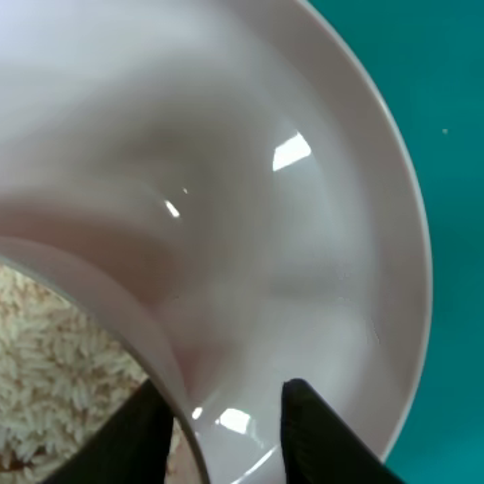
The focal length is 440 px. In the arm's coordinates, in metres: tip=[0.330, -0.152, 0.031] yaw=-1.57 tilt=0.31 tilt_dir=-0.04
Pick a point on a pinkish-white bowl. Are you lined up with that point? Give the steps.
Pinkish-white bowl: at (199, 148)
Spot straight below the gripper: (223, 347)
Offset right in the picture ≈ -0.007 m
Offset up in the picture ≈ 0.055 m
Picture right, in the arm's axes = (cos(yaw), sin(yaw)) = (cos(-1.57), sin(-1.57)) = (0.001, -1.000)
Picture up, in the arm's axes = (-sin(yaw), cos(yaw)) = (1.000, 0.001)
Move = offset right × picture right + offset up × picture up = -0.007 × (0.001, -1.000) + 0.055 × (1.000, 0.001) = (0.055, 0.007) m
Goal = tip + move = (0.330, -0.152) + (0.055, 0.007) = (0.385, -0.145) m
Distance to move = √(0.055² + 0.007²) = 0.055 m
Lined up (within 0.02 m)? 0.055 ≥ 0.02, so no
